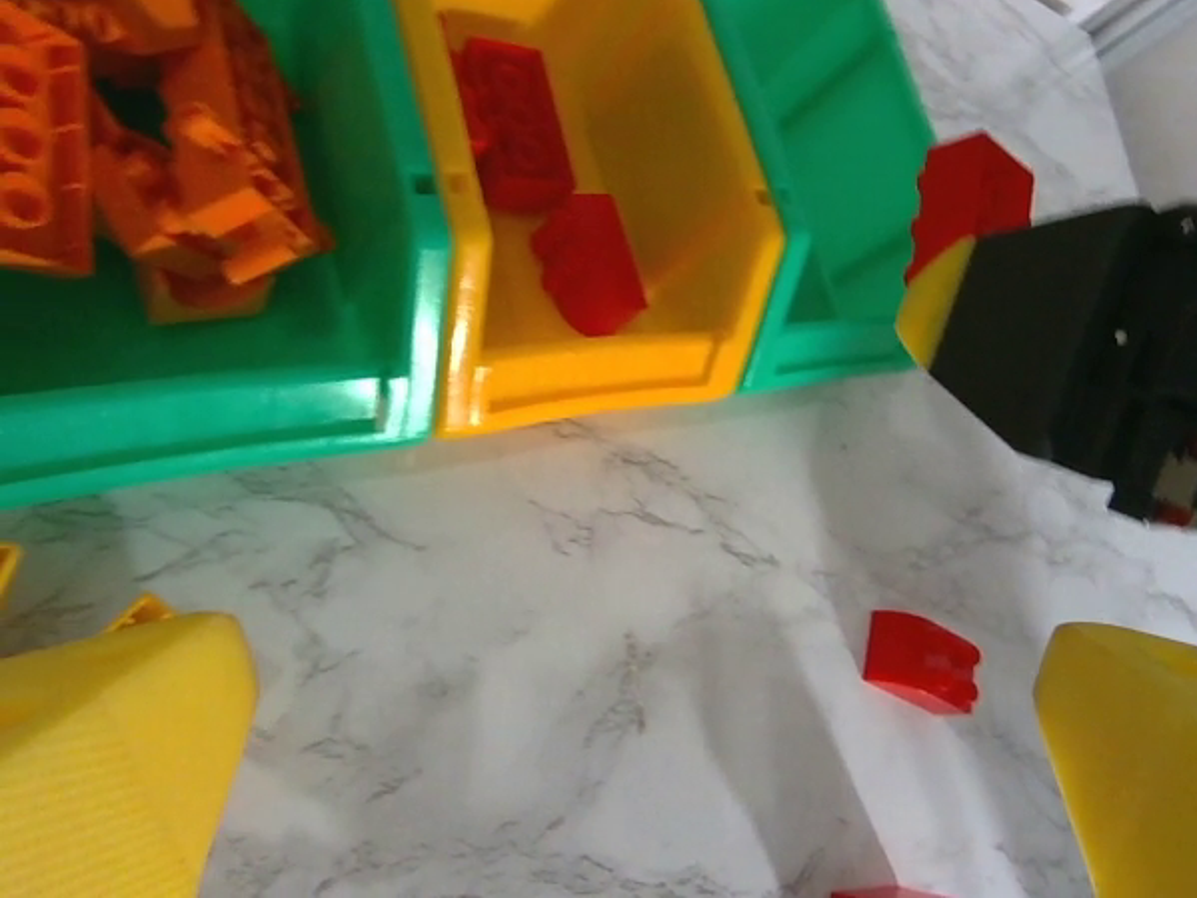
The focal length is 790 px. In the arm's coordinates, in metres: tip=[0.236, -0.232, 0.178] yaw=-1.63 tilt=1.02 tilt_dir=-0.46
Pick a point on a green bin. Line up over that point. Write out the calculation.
Green bin: pixel (112, 399)
Where the gripper would land: (334, 695)
Gap right in the image: about -0.070 m
Gap up in the image: about 0.061 m
Image right, in the arm's axes = (cos(yaw), sin(yaw)) = (cos(-1.63), sin(-1.63)) = (-0.059, -0.998)
Image up, in the arm's axes = (-sin(yaw), cos(yaw)) = (0.998, -0.059)
Move = gap right * image right + gap up * image up = -0.070 * (-0.059, -0.998) + 0.061 * (0.998, -0.059) = (0.065, 0.066) m
Target = tip + move = (0.236, -0.232) + (0.065, 0.066) = (0.301, -0.166) m
Length of the move = sqrt(0.065^2 + 0.066^2) = 0.093 m
Lined up before the move (within 0.02 m)? 0.093 >= 0.02, so no
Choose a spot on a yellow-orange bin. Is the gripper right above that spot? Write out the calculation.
Yellow-orange bin: pixel (610, 13)
Where the gripper would land: (334, 695)
Gap right in the image: about 0.055 m
Gap up in the image: about 0.258 m
Image right, in the arm's axes = (cos(yaw), sin(yaw)) = (cos(-1.63), sin(-1.63)) = (-0.059, -0.998)
Image up, in the arm's axes = (-sin(yaw), cos(yaw)) = (0.998, -0.059)
Move = gap right * image right + gap up * image up = 0.055 * (-0.059, -0.998) + 0.258 * (0.998, -0.059) = (0.254, -0.070) m
Target = tip + move = (0.236, -0.232) + (0.254, -0.070) = (0.490, -0.302) m
Length of the move = sqrt(0.254^2 + (-0.070)^2) = 0.263 m
Lined up (within 0.02 m)? 0.263 >= 0.02, so no
